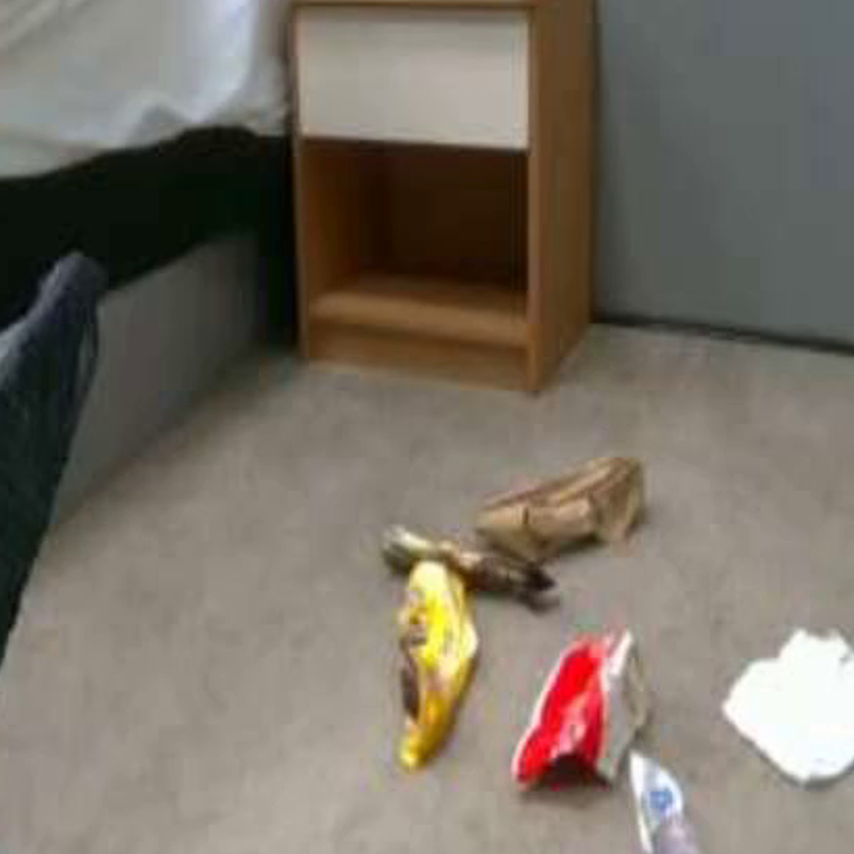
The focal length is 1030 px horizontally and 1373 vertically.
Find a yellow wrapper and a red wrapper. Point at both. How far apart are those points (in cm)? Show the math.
Yellow wrapper: at (435, 629), depth ≈ 93.3 cm
Red wrapper: at (587, 713), depth ≈ 78.8 cm
Gap across the image ≈ 12.2 cm
Depth gap = 93.3 - 78.8 = 14.5 cm
Total distance = √(gap across the image² + depth gap²) = √(12.2² + 14.5²) = 18.9 cm
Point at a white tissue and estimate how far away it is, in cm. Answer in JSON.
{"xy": [811, 708], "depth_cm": 85.3}
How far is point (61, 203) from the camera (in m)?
1.124
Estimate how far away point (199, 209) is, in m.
1.365
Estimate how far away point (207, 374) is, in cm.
145.3
